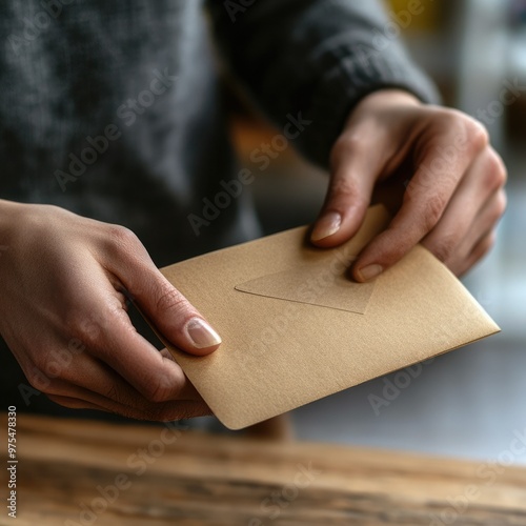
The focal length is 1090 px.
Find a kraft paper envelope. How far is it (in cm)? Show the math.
Location: (314, 320)
Edges: (165, 342), (474, 301)
Size in the image = sqrt((474 - 165)^2 + (342 - 301)^2) = 312 px
Real size: about 15.0 cm
Depth = focal length * real size / size in the image = 1090 * 15.0 / 312 = 52.4 cm
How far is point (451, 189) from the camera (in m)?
0.597
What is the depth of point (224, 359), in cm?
50.0
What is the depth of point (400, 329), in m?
0.521
